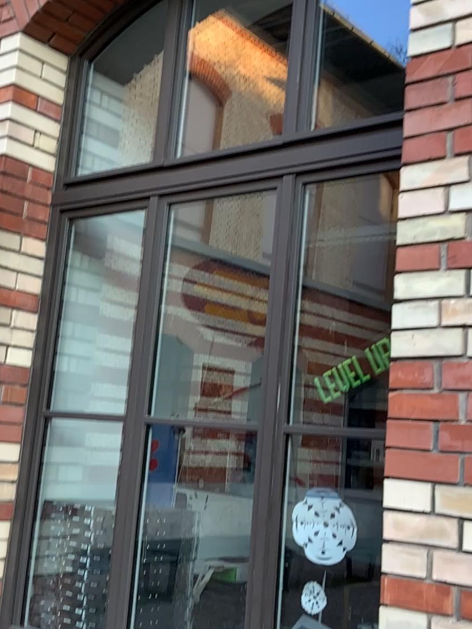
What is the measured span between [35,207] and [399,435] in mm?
1812

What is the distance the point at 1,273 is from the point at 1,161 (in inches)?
17.4

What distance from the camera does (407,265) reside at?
2136 millimetres

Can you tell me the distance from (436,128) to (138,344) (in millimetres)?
1328

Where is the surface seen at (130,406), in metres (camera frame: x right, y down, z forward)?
(-0.36, 0.31, 2.97)

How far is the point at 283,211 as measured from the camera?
8.65 feet

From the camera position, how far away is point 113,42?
3541mm

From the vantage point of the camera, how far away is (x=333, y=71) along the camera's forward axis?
185 inches

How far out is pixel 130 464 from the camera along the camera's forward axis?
9.68ft

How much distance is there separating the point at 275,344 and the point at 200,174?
0.71 metres

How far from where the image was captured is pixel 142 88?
384cm

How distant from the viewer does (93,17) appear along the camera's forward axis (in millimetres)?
3406

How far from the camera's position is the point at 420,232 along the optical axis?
2.13 m

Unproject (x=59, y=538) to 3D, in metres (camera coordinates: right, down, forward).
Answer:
(-0.68, 0.86, 3.42)

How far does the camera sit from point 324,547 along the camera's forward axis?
2518mm

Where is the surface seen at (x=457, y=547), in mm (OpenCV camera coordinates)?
(481, 505, 1920)

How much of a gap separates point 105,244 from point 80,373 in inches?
21.0
